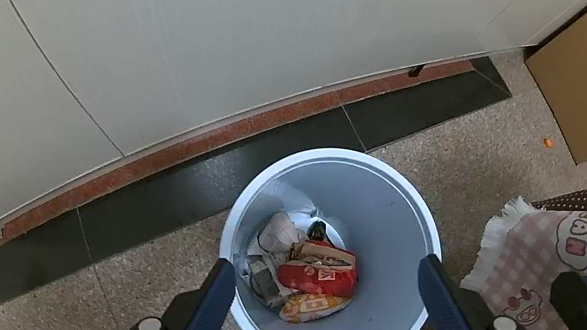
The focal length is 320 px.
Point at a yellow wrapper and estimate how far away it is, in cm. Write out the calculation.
Pixel: (312, 308)
Edge pixels: (281, 308), (344, 308)
Size in the image = 344 − 281 = 63 px
Actual size ≈ 10.0 cm
Depth = focal length × actual size / size in the image = 320 × 10.0 / 63 = 50.8 cm
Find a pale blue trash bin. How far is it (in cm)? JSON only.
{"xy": [386, 227], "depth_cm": 43.0}
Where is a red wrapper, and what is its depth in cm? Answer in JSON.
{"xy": [318, 279], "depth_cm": 48.4}
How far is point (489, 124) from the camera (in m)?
0.793
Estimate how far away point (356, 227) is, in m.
0.509
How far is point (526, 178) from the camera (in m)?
0.785
